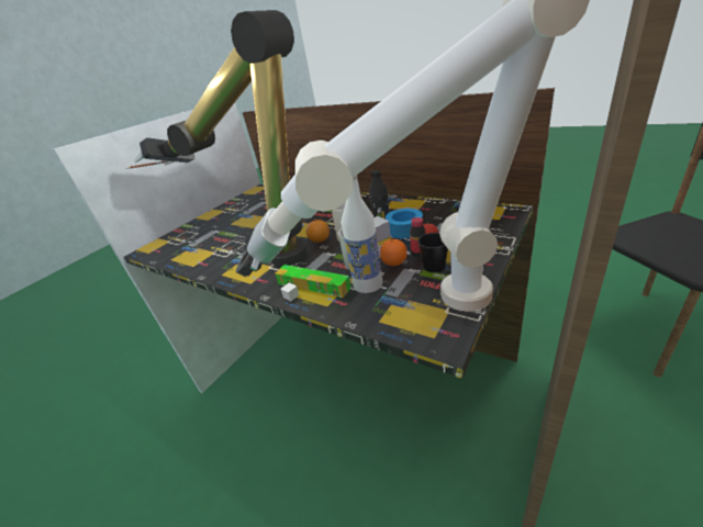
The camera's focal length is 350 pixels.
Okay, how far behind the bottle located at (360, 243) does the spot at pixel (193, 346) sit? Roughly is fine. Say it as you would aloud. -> Thirty-two inches.
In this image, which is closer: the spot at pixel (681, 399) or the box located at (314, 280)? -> The box located at (314, 280).
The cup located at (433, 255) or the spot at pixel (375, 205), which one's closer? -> The cup located at (433, 255).
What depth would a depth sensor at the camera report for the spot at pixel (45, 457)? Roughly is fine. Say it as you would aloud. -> Sixty-one inches.
